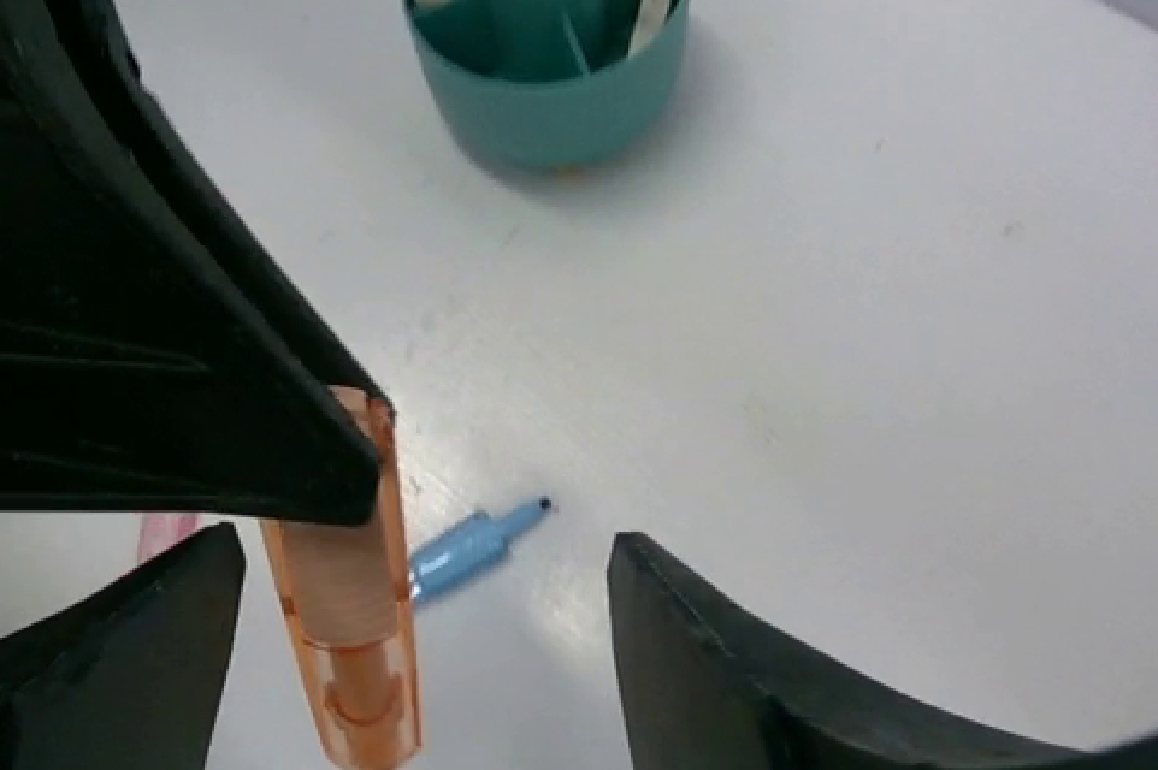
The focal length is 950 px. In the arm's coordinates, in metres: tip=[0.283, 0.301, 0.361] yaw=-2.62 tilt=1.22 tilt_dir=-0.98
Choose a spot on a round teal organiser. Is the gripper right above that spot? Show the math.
Round teal organiser: pixel (535, 63)
Going straight down, the gripper lands at: (571, 696)
Error right in the picture ≈ -0.004 m
Error up in the picture ≈ 0.322 m
Picture right, in the arm's axes = (cos(yaw), sin(yaw)) = (cos(-2.62), sin(-2.62)) = (-0.867, -0.498)
Picture up, in the arm's axes = (-sin(yaw), cos(yaw)) = (0.498, -0.867)
Move = error right × picture right + error up × picture up = -0.004 × (-0.867, -0.498) + 0.322 × (0.498, -0.867) = (0.164, -0.277) m
New position = tip + move = (0.283, 0.301) + (0.164, -0.277) = (0.447, 0.024) m
Length of the move = √(0.164² + (-0.277)²) = 0.322 m
Lined up (within 0.02 m)? 0.322 ≥ 0.02, so no
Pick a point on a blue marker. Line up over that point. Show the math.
Blue marker: pixel (475, 545)
Going straight down, the gripper lands at: (571, 696)
Error right in the picture ≈ -0.046 m
Error up in the picture ≈ 0.074 m
Picture right, in the arm's axes = (cos(yaw), sin(yaw)) = (cos(-2.62), sin(-2.62)) = (-0.867, -0.498)
Picture up, in the arm's axes = (-sin(yaw), cos(yaw)) = (0.498, -0.867)
Move = error right × picture right + error up × picture up = -0.046 × (-0.867, -0.498) + 0.074 × (0.498, -0.867) = (0.077, -0.041) m
New position = tip + move = (0.283, 0.301) + (0.077, -0.041) = (0.360, 0.260) m
Length of the move = √(0.077² + (-0.041)²) = 0.087 m
Lined up before the move (within 0.02 m)? 0.087 ≥ 0.02, so no
